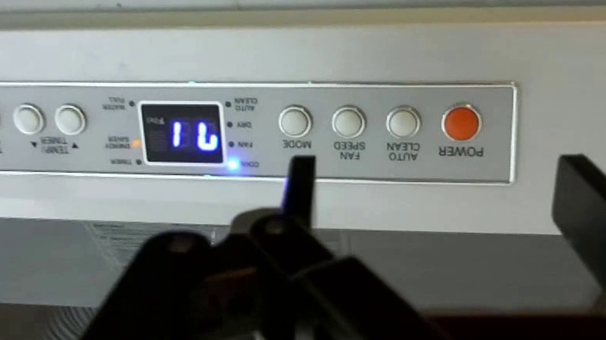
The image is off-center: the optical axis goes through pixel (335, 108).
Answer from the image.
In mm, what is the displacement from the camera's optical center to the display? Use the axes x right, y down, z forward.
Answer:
(-76, 7, 280)
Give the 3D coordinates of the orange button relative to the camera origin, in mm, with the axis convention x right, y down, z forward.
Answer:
(58, 5, 261)
